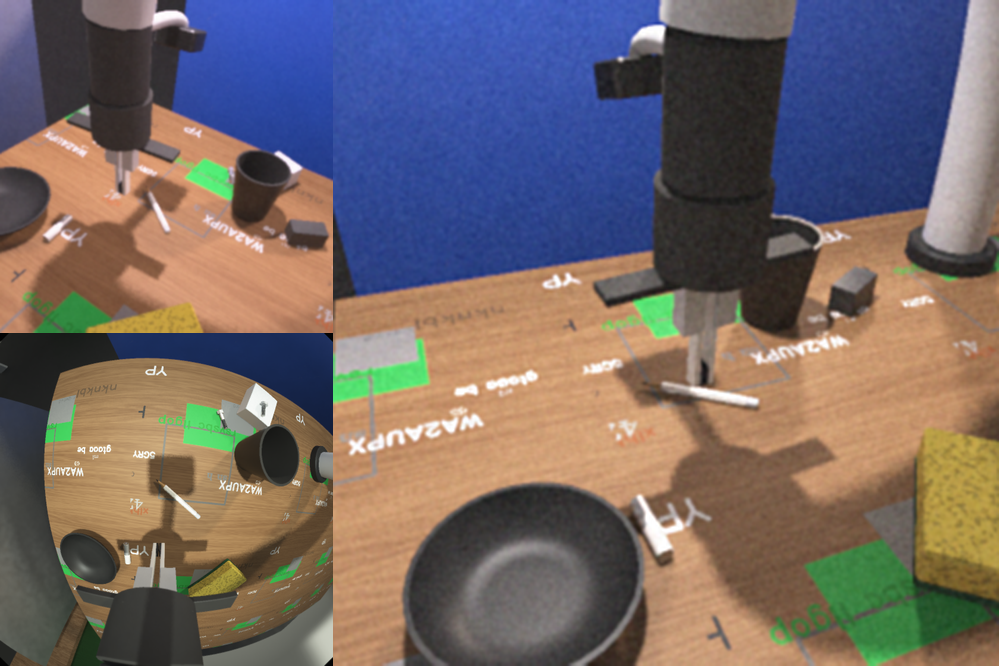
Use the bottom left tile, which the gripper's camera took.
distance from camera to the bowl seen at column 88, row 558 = 24.3 cm
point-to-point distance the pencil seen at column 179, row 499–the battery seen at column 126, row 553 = 13.0 cm
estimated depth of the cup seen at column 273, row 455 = 16.5 cm
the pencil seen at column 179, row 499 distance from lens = 21.0 cm
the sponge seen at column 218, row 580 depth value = 22.8 cm
